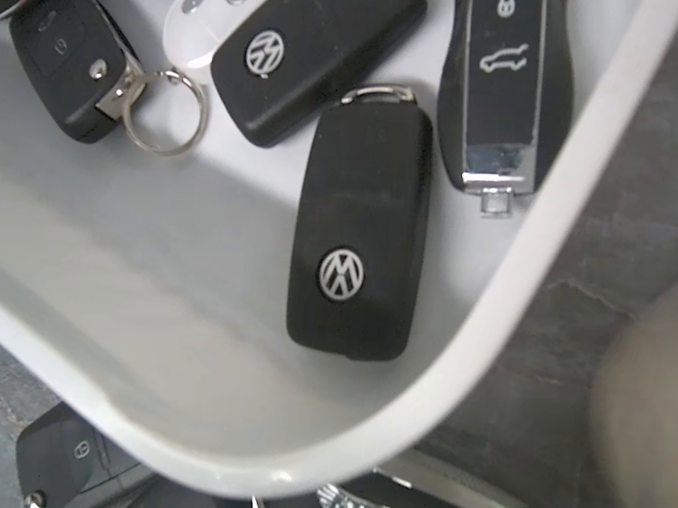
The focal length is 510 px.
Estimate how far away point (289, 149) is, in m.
0.16
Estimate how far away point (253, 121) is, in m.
0.15
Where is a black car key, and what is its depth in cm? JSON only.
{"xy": [351, 5], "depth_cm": 14.1}
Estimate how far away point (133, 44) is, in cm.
18.0
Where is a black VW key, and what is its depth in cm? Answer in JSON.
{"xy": [366, 179], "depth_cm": 13.0}
